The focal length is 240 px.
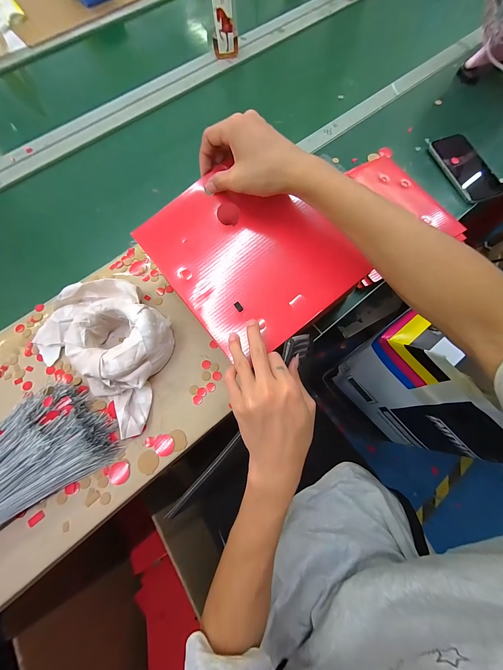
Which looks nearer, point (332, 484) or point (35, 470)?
point (35, 470)

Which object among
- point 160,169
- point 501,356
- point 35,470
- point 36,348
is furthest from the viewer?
point 160,169

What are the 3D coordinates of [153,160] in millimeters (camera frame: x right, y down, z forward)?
(-268, -478, 668)

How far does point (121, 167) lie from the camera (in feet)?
2.073

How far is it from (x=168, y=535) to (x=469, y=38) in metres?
1.482

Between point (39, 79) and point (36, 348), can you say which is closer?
point (36, 348)

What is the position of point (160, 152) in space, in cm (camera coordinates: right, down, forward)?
(-25.0, -50.0, 66.9)

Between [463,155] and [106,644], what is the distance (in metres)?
1.507

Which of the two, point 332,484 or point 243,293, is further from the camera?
point 332,484

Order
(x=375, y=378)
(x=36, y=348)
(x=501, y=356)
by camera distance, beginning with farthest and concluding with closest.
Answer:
1. (x=375, y=378)
2. (x=36, y=348)
3. (x=501, y=356)

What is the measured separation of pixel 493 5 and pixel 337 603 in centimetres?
108.9

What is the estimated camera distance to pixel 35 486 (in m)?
0.305

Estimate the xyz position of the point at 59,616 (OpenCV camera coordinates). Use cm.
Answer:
(-50.0, 73.6, 63.7)

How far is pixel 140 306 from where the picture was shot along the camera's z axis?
1.151 feet

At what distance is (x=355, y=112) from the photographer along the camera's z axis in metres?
0.555

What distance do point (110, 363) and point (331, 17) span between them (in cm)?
107.2

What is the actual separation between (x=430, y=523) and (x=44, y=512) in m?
1.402

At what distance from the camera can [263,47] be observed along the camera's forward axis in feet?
2.087

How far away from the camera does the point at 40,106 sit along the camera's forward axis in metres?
0.750

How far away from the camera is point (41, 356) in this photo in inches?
15.02

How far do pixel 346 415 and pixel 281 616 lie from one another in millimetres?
756

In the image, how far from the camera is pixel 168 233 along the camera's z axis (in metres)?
0.305

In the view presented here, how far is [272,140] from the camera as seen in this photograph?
0.227 metres
